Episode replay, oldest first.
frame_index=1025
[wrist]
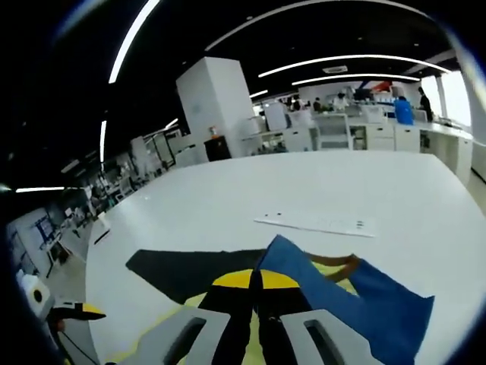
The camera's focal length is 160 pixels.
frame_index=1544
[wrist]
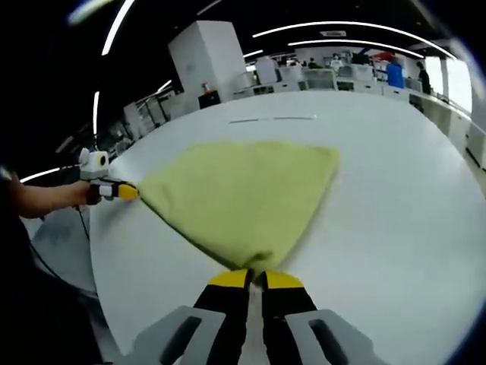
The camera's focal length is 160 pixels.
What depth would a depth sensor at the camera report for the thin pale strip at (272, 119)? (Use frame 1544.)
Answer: Roughly 16.4 inches from the viewpoint.
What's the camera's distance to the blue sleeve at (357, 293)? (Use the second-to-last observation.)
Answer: Somewhere near 6.4 inches.
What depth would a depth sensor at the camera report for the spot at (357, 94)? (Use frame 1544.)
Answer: I'd estimate 21.0 inches.
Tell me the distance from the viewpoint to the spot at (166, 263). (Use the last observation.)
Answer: 5.8 inches.
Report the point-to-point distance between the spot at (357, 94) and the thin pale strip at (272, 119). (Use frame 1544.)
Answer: About 21.0 inches.
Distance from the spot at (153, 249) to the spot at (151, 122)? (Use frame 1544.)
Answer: That's roughly 228.4 inches.
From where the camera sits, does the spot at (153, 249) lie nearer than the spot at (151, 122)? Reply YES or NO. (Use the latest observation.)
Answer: YES
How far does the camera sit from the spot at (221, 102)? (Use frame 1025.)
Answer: Approximately 96.4 inches.
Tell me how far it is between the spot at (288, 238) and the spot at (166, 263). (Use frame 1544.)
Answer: They're about 5.1 inches apart.
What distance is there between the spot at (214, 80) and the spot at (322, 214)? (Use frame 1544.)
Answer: Close to 118.5 inches.
